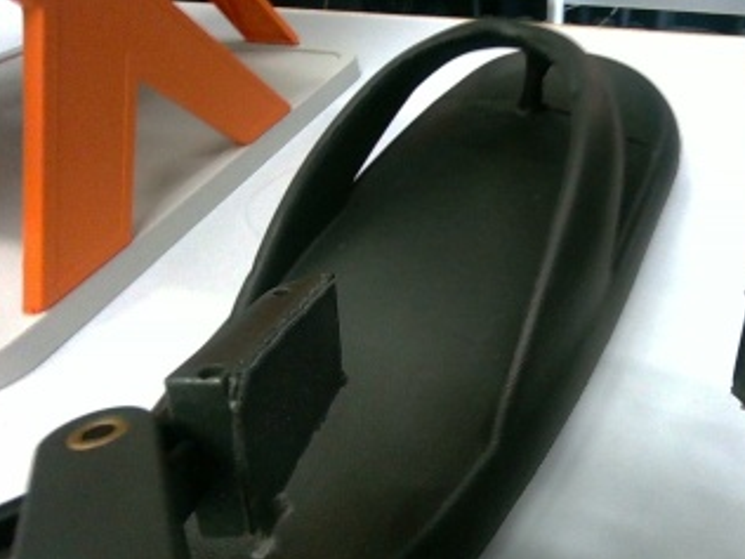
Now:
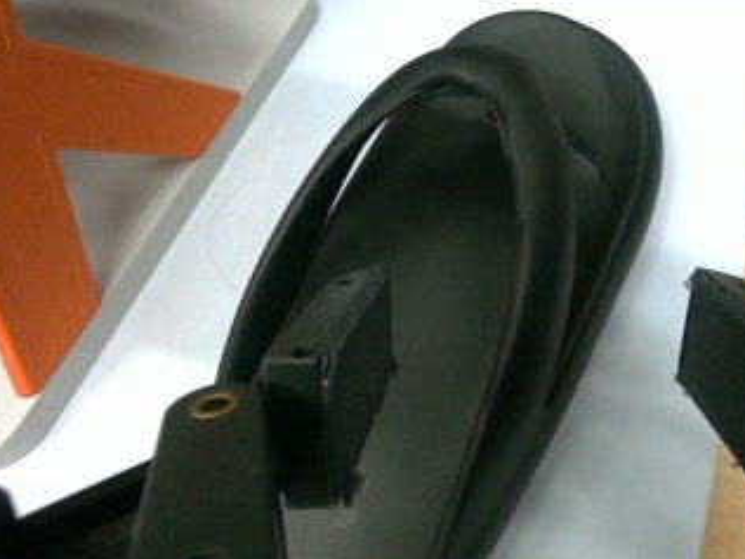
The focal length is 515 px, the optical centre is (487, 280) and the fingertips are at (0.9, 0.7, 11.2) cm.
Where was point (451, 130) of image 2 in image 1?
[486, 117]
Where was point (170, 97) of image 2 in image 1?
[237, 80]
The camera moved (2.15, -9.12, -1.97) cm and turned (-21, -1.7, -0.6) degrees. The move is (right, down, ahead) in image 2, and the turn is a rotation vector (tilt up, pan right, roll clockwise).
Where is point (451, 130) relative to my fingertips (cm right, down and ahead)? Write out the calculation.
Same point in image 1: (486, 117)
Lens distortion: small
Corrected for the turn = (486, 117) rotated by (21, 1.7, 0.6) degrees = (506, -131)
Shift in y = -131 - 130 = -261 px
Pixels from centre = -131 - 280 = -411 px
Depth = (focal length * move down - pixels from centre * move ahead) / shift = (515 * (-9.12) - (-411) * (-1.97)) / (-261) = (-4696.8 - 809.67) / (-261) = -5506.47 / (-261) = 21.1 cm
Right of the camera = (x - centre x) * depth / focal length = (451 - 487) * 21.1 / 515 = -1.5 cm
Down from the camera = (y - centre y) * depth / focal length = (130 - 280) * 21.1 / 515 = -6.1 cm
From the fingertips = (right, down, depth) - fingertips = (-1.5, -6.1, 21.1) - (0.9, 0.7, 11.2) = (-2.4, -6.8, 9.9) cm
Between the fingers? no
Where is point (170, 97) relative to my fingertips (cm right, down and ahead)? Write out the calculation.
Same point in image 1: (237, 80)
Lens distortion: small
Corrected for the turn = (237, 80) rotated by (21, 1.7, 0.6) degrees = (198, -185)
Shift in y = -185 - 97 = -282 px
Pixels from centre = -185 - 280 = -465 px
Depth = (focal length * move down - pixels from centre * move ahead) / shift = (515 * (-9.12) - (-465) * (-1.97)) / (-282) = (-4696.8 - 916.05) / (-282) = -5612.85 / (-282) = 19.9 cm
Right of the camera: about -12.4 cm
Down from the camera: about -7.1 cm
From the fingertips = (right, down, depth) - fingertips = (-12.4, -7.1, 19.9) - (0.9, 0.7, 11.2) = (-13.3, -7.8, 8.7) cm
Between the fingers? no
